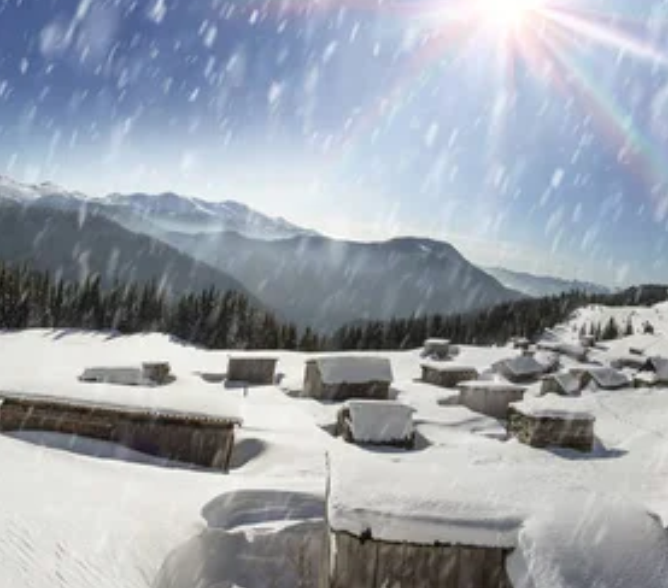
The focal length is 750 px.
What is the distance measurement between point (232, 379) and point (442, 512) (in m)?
40.8

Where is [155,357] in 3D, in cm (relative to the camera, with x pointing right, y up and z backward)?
(-1339, -508, -5859)

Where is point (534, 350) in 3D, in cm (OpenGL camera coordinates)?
(1861, -541, -6750)

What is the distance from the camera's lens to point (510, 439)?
34.5 m

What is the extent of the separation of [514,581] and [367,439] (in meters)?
22.3

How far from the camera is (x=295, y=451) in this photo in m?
26.9

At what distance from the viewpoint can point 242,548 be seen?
14.9 meters

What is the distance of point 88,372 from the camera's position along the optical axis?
38.3 metres

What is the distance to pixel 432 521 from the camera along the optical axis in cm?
949

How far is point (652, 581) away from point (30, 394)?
2100cm

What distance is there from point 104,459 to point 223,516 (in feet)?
24.7

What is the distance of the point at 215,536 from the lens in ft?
48.5

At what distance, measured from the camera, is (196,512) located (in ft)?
52.9

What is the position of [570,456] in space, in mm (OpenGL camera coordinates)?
(9993, -6935, -30400)

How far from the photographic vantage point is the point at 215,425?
24935mm

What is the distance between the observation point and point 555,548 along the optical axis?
8.99 meters
